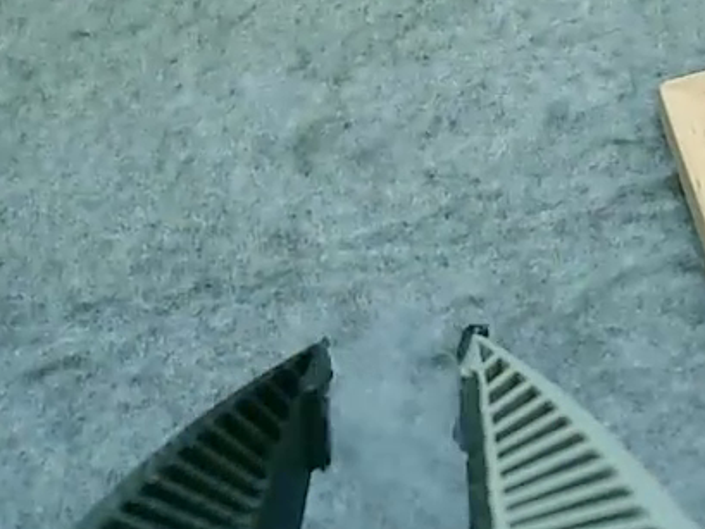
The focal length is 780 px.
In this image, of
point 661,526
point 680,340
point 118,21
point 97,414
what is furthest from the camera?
point 118,21

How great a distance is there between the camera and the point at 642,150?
16.9cm

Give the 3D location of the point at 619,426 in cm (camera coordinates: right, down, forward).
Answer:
(5.2, 3.2, 15.2)

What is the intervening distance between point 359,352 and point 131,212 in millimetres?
73

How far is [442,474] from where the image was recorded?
158 mm

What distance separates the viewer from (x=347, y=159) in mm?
189

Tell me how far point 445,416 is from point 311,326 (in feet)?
0.121

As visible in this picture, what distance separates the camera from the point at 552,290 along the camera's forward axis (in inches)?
6.45

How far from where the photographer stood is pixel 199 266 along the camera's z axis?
0.624 ft

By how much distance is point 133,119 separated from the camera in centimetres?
21.2

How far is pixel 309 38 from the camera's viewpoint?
20.4cm

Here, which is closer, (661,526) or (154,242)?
(661,526)

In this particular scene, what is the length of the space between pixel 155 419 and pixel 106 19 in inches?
4.72

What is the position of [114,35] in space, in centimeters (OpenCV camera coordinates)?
(-6.8, -6.6, 22.4)

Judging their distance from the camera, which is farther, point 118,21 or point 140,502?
point 118,21

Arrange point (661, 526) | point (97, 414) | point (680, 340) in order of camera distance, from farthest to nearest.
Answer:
point (97, 414) → point (680, 340) → point (661, 526)

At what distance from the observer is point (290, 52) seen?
0.671 ft

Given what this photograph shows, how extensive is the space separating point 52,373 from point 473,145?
11.5cm

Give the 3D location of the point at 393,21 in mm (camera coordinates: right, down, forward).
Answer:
(11, -62, 199)

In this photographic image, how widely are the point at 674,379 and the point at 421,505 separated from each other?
5.6cm

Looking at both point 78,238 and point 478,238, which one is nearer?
point 478,238

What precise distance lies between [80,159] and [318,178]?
0.069 meters

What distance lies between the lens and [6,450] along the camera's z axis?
189 mm
